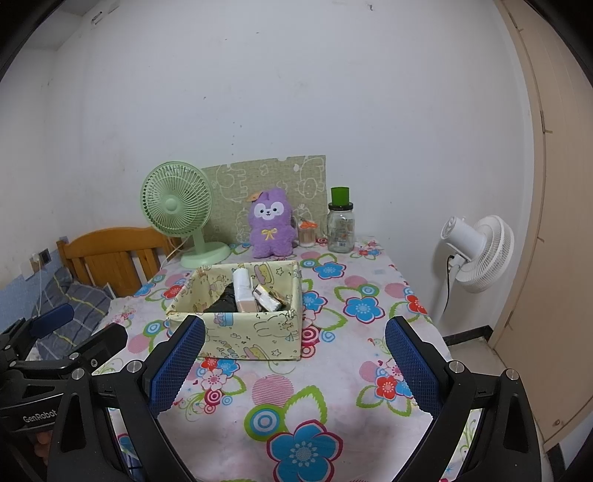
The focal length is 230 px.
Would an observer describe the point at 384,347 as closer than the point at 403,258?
Yes

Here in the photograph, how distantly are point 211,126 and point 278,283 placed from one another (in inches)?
23.03

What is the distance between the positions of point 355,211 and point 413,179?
0.247m

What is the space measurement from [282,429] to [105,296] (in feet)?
3.486

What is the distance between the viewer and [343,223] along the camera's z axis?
24.71 inches

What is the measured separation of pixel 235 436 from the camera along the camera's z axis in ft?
0.675

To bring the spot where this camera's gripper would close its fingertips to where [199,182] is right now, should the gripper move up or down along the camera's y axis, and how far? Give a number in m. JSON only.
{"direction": "up", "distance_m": 0.220}

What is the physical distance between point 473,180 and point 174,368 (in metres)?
1.028

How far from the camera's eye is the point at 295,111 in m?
0.625

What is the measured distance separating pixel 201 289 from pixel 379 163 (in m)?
0.654

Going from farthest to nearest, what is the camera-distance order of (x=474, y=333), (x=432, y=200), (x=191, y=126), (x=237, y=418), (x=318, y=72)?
(x=474, y=333) > (x=432, y=200) > (x=191, y=126) > (x=318, y=72) > (x=237, y=418)

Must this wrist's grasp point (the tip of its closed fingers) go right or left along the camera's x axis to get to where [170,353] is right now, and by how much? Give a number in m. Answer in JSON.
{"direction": "left", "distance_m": 0.049}

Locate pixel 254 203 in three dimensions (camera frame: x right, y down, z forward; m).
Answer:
(-0.126, -0.159, 0.695)

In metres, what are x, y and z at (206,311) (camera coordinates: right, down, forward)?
(-0.132, 0.086, 0.316)

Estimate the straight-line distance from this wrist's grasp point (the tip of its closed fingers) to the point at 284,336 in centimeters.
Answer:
18.4

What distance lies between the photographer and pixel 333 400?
0.250 meters

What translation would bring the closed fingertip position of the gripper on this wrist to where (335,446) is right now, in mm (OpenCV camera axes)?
(45, 183, 59)

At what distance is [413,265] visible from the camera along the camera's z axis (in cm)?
83.0

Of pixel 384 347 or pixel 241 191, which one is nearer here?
pixel 384 347

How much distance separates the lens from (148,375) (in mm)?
58

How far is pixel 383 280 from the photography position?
0.506 meters

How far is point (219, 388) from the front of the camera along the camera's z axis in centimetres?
27.6

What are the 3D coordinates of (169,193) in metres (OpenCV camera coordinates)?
(-0.326, -0.158, 0.518)

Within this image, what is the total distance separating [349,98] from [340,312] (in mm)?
644

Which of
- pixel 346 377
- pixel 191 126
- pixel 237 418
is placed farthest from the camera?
pixel 191 126

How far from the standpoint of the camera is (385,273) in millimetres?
531

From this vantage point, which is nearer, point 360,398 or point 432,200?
point 360,398
